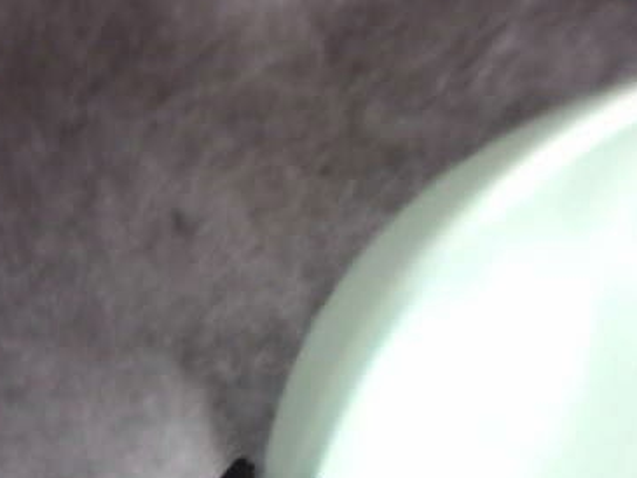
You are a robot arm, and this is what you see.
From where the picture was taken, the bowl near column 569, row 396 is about 0.163 m away.
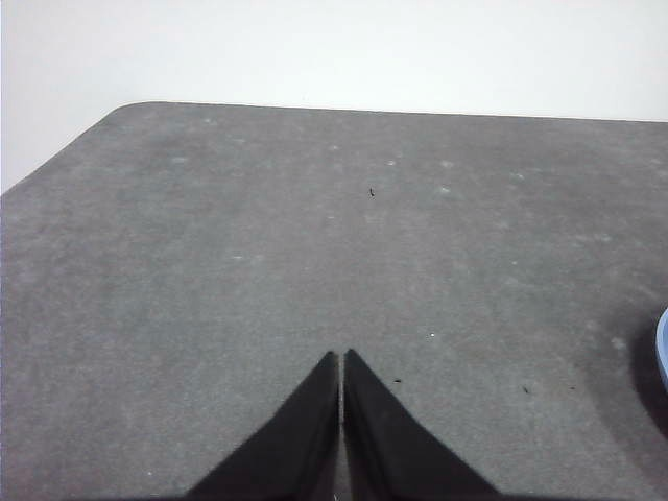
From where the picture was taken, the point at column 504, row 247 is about 0.399 m away.
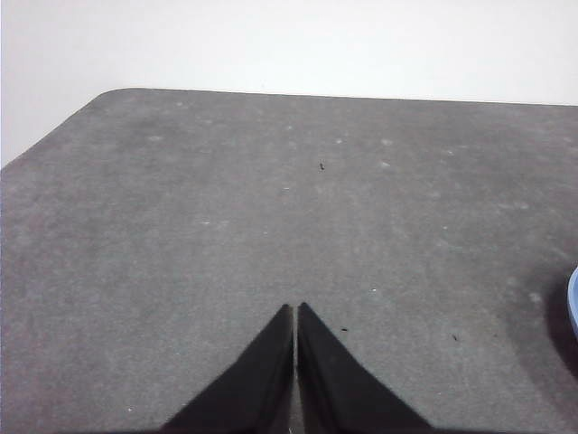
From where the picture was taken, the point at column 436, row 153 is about 0.523 m away.
